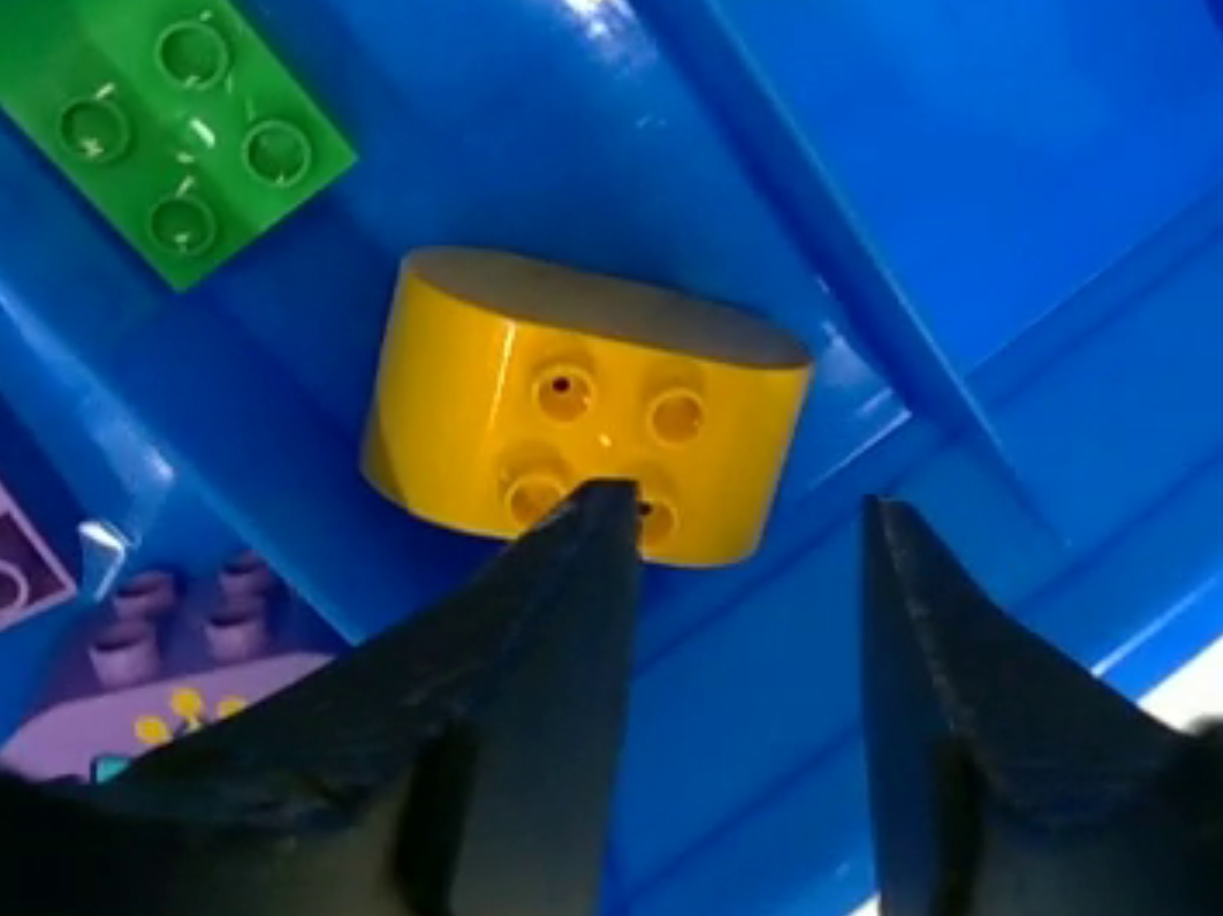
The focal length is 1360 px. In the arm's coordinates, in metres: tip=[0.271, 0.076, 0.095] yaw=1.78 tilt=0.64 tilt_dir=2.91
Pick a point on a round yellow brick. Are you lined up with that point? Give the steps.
Round yellow brick: pixel (589, 409)
Where the gripper would land, going straight down: (663, 404)
Offset right in the picture ≈ -0.010 m
Offset up in the picture ≈ 0.000 m
Picture right, in the arm's axes = (cos(yaw), sin(yaw)) = (cos(1.78), sin(1.78)) = (-0.208, 0.978)
Picture up, in the arm's axes = (-sin(yaw), cos(yaw)) = (-0.978, -0.208)
Move = offset right × picture right + offset up × picture up = -0.010 × (-0.208, 0.978) + 0.000 × (-0.978, -0.208) = (0.002, -0.010) m
New position = tip + move = (0.271, 0.076) + (0.002, -0.010) = (0.273, 0.066) m
Length of the move = √(0.002² + (-0.010)²) = 0.010 m
Lined up (within 0.02 m)? 0.010 < 0.02, so yes
